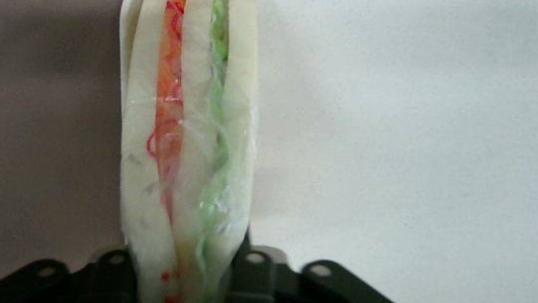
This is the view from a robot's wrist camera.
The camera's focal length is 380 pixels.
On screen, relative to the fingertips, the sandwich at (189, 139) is higher.
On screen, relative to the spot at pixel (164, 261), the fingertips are higher.
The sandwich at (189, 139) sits 11.6 cm from the camera.
